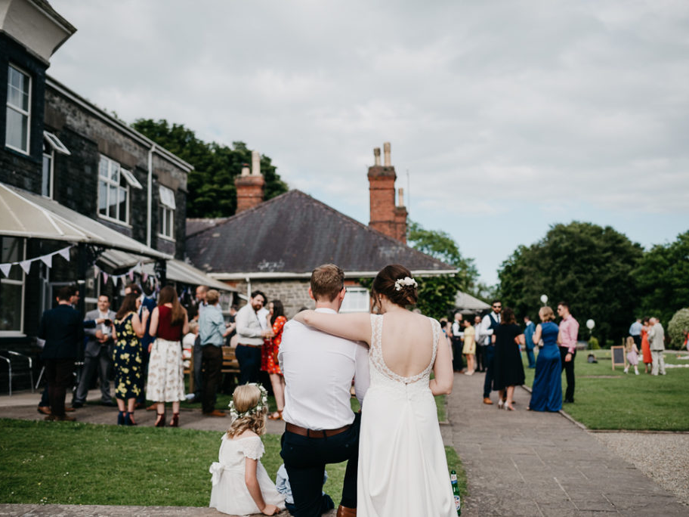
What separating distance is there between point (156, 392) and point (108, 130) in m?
11.6

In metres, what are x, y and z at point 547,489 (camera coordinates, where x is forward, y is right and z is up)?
(5.70, 1.97, -2.24)

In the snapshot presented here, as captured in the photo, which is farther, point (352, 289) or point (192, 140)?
point (192, 140)

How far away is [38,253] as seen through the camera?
1336cm

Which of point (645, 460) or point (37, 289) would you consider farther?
point (37, 289)

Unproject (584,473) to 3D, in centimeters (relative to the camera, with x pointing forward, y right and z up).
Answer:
(634, 259, -232)

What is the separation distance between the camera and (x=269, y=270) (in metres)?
23.9

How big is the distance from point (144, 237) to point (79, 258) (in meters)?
8.45

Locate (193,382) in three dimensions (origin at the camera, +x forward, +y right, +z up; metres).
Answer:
(12.45, -3.17, -2.60)

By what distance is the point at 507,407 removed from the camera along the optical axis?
11667 mm

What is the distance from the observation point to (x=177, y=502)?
512 centimetres

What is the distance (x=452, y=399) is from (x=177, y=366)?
7127 millimetres

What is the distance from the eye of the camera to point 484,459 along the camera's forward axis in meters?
7.10

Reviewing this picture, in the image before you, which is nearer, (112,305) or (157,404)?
(157,404)

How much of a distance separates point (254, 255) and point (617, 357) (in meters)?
14.6

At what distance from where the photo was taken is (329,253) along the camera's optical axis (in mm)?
24613

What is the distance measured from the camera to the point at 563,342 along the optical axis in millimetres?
11766

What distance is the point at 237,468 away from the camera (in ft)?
15.1

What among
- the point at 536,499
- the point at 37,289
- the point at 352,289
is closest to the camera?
the point at 536,499

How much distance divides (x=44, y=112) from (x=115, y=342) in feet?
23.3

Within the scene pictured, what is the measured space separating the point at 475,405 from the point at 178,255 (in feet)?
49.2

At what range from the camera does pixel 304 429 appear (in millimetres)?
3449

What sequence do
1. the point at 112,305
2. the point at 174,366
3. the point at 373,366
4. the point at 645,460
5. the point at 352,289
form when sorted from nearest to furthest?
the point at 373,366 < the point at 645,460 < the point at 174,366 < the point at 112,305 < the point at 352,289
